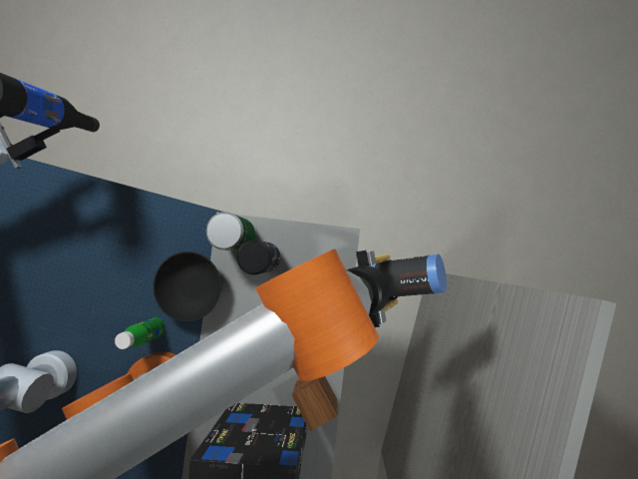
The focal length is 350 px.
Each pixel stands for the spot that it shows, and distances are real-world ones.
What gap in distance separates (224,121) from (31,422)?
3.847 feet

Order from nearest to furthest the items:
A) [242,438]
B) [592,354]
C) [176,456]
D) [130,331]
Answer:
1. [592,354]
2. [242,438]
3. [130,331]
4. [176,456]

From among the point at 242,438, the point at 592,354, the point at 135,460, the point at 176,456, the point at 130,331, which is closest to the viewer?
the point at 135,460

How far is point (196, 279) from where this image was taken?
790mm

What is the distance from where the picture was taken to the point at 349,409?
4.654 ft

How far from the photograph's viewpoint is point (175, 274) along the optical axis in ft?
2.586

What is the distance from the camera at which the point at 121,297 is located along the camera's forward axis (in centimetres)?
80.2

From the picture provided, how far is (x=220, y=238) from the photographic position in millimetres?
684

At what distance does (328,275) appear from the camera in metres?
0.386

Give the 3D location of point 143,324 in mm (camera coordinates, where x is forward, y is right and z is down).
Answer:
(725, -360, 174)

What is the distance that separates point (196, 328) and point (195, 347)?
1.380 feet

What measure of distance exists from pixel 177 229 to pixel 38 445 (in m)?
0.489

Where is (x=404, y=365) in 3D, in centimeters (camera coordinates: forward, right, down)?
(140.5, 33.8, 50.0)

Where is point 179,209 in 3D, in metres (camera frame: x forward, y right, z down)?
(0.804, -0.315, -0.069)

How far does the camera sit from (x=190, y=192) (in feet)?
4.884

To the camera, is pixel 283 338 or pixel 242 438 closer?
pixel 283 338

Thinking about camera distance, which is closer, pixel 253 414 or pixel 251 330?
pixel 251 330

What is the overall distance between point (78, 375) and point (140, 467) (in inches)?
9.68

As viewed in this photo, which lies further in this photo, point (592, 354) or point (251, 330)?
point (592, 354)

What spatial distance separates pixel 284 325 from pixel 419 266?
298 mm

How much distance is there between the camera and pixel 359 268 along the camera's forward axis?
0.522m

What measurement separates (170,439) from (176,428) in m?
0.020

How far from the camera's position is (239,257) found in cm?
66.8
